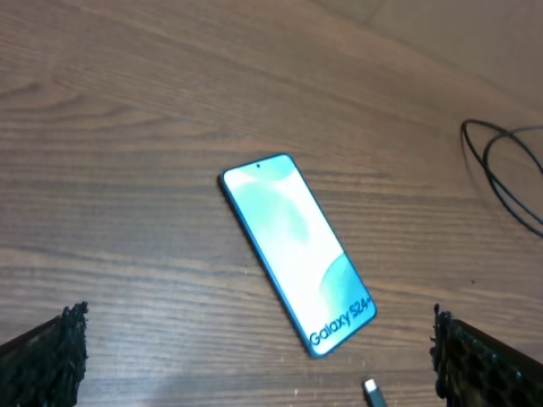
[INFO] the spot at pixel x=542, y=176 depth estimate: 58.0 cm
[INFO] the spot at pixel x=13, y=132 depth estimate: 23.6 cm
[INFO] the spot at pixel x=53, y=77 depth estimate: 26.6 cm
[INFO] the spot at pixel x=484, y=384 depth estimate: 7.7 cm
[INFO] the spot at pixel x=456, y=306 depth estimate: 36.2 cm
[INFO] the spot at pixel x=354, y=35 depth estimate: 49.7 cm
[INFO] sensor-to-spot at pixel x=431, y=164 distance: 44.9 cm
